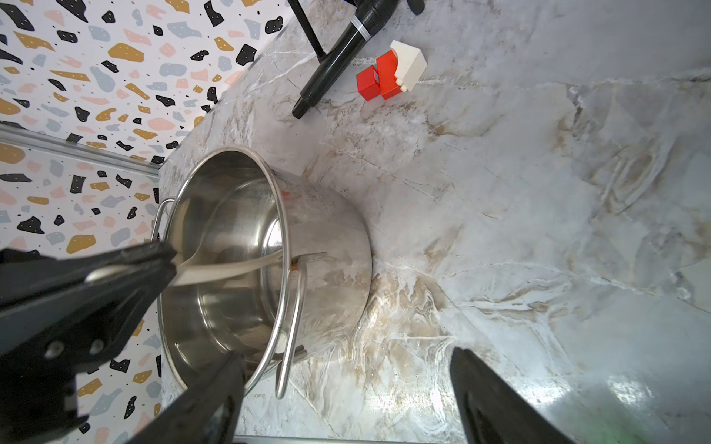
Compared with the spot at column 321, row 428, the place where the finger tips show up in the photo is higher.
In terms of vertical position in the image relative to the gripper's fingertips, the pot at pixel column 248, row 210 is further up.
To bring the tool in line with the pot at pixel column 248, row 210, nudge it left.
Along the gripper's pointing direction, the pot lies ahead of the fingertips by 305 millimetres.
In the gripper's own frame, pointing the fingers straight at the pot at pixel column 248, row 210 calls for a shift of 169 millimetres left and 79 millimetres down.
